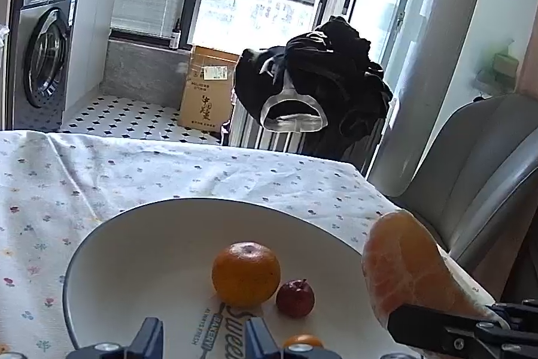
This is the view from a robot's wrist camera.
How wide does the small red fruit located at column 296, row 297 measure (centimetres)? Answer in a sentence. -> Width-wise, the small red fruit located at column 296, row 297 comes in at 2.5 centimetres.
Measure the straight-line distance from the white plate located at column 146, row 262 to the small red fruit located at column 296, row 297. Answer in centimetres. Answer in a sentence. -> The actual distance between the white plate located at column 146, row 262 and the small red fruit located at column 296, row 297 is close to 9.8 centimetres.
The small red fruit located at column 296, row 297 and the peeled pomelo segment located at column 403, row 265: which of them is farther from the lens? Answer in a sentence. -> Between the small red fruit located at column 296, row 297 and the peeled pomelo segment located at column 403, row 265, the object deeper in the scene is the small red fruit.
